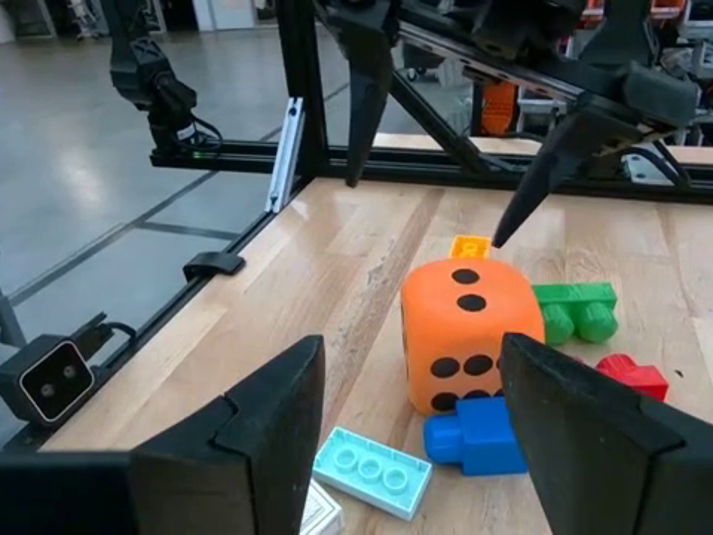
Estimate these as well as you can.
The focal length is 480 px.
- Depth to the point at column 45, row 430, please. Give it in cm. Reply in plain English.
- The camera's distance to the point at column 45, row 430 comes out to 32.6 centimeters.
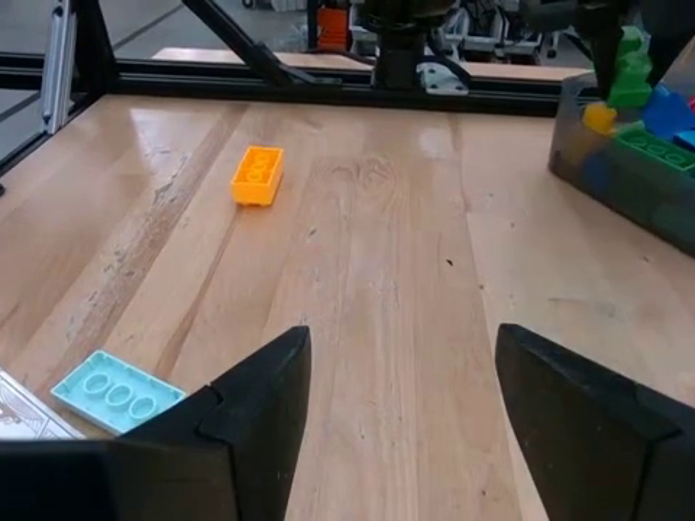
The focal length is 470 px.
- Depth to the point at column 607, row 188, please. Give it in cm. Reply in plain English.
- The camera's distance to the point at column 607, row 188 comes out to 39.5 centimeters.
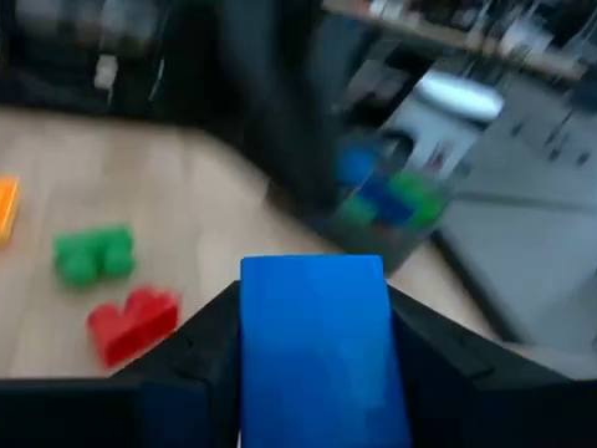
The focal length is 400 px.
- Depth to the point at column 311, row 184, please. Give it in cm. Reply in plain English.
- The camera's distance to the point at column 311, row 184 comes out to 12.7 centimeters.
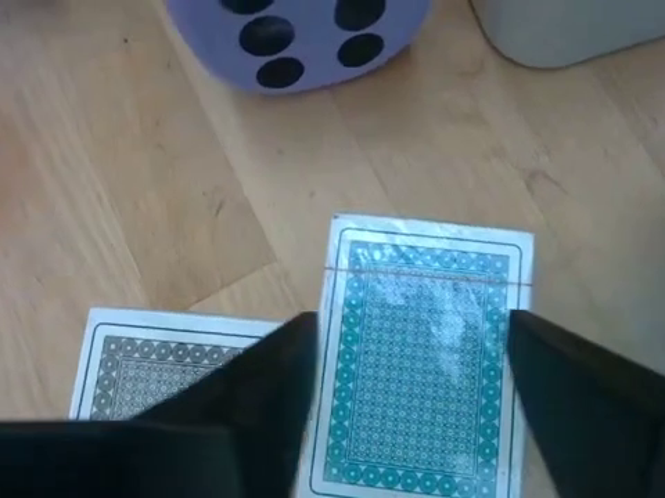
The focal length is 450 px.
- Depth to the point at column 24, row 291, please. Give it in cm. Reply in plain English.
- The camera's distance to the point at column 24, row 291 comes out to 17.6 centimeters.
